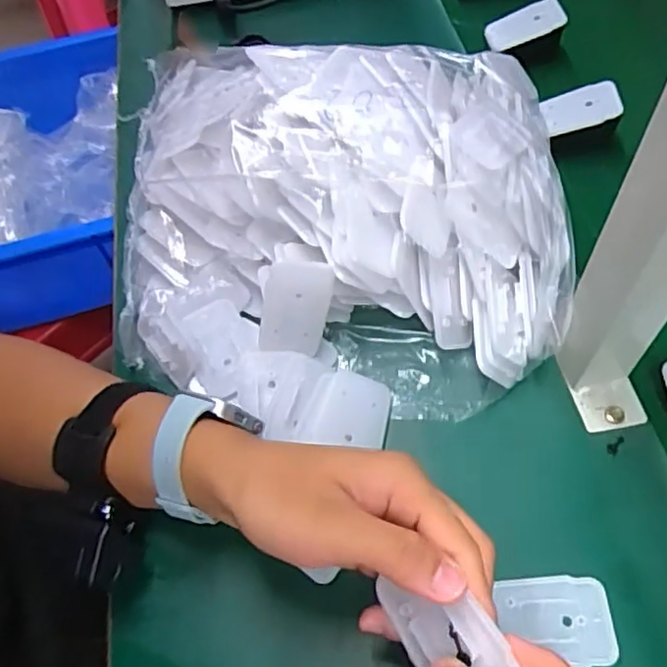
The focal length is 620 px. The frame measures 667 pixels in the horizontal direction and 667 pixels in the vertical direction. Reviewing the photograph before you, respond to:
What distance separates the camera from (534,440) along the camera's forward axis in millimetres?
390

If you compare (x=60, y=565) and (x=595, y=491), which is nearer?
(x=595, y=491)

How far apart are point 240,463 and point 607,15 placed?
1.273 m

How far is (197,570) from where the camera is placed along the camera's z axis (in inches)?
14.61

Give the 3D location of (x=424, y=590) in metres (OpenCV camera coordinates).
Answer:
(0.036, 0.102, 0.245)

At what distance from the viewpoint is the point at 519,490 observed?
0.374 m

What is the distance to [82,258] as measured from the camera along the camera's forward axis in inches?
28.31

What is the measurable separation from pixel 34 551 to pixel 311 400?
0.322 meters

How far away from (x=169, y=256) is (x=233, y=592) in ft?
0.794

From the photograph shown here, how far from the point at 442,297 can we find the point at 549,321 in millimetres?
69

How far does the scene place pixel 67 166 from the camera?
2.661 feet

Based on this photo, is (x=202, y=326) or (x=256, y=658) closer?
(x=256, y=658)

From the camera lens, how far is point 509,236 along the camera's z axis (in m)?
0.402

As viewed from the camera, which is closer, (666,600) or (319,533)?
(319,533)

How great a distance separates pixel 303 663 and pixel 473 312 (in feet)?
0.765

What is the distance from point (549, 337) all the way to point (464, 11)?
465 millimetres

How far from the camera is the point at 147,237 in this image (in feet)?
1.538

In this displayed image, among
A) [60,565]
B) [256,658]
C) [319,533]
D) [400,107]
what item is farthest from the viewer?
[60,565]

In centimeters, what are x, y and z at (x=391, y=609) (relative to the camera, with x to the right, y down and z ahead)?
(2.6, 12.1, 27.1)

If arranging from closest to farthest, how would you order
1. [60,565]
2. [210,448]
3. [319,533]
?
1. [319,533]
2. [210,448]
3. [60,565]

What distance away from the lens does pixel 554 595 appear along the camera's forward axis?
338 mm

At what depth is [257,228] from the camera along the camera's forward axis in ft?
1.441

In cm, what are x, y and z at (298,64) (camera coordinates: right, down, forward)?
(-2.5, -19.7, 45.1)
